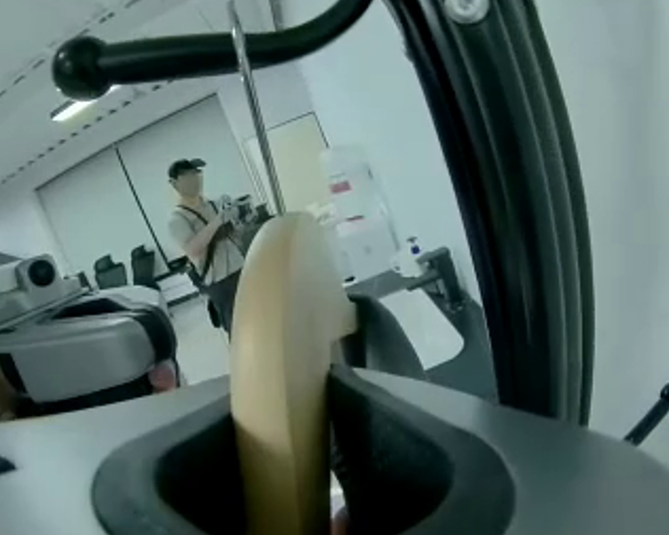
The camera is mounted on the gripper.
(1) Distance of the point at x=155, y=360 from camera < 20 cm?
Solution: Yep.
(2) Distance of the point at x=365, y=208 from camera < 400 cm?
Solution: Yep.
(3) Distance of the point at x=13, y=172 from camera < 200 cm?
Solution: Nope.
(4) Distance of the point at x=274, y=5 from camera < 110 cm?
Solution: Nope.
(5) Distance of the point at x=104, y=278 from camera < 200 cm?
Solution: Nope.
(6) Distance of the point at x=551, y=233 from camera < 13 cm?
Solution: Yep.
